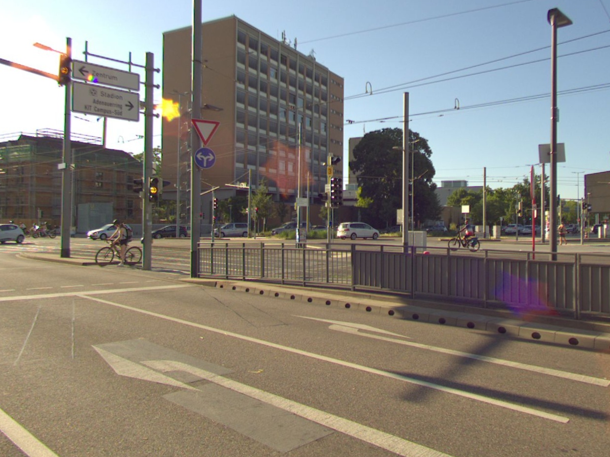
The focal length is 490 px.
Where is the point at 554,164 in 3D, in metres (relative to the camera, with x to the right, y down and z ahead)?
(3.85, -0.96, 7.26)

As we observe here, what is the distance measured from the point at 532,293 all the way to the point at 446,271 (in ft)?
4.85

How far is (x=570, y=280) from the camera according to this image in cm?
703

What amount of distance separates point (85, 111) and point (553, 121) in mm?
12934

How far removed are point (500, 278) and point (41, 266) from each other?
15679 millimetres

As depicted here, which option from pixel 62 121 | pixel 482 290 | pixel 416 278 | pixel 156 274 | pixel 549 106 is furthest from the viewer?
pixel 62 121

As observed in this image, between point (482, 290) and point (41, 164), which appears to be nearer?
point (482, 290)

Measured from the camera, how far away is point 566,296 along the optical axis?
7055 millimetres

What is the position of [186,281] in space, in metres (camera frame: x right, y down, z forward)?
(-3.06, 1.34, 13.14)

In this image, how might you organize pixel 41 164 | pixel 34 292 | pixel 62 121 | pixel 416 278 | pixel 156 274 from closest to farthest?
pixel 416 278
pixel 34 292
pixel 156 274
pixel 62 121
pixel 41 164

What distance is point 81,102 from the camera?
48.6 ft

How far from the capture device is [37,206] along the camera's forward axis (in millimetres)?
71108

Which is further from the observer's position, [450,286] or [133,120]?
[133,120]

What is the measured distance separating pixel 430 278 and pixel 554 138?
311cm

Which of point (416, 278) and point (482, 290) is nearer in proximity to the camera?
point (482, 290)

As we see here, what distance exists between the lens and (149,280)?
13435 millimetres

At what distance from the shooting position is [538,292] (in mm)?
7318

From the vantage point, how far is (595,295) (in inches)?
266

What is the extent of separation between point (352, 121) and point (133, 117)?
26.1ft

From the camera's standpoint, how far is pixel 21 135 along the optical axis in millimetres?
79487

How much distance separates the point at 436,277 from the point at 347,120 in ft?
37.3

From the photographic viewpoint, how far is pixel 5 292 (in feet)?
34.7

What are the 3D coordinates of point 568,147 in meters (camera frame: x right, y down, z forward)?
(4.15, -1.23, 7.39)
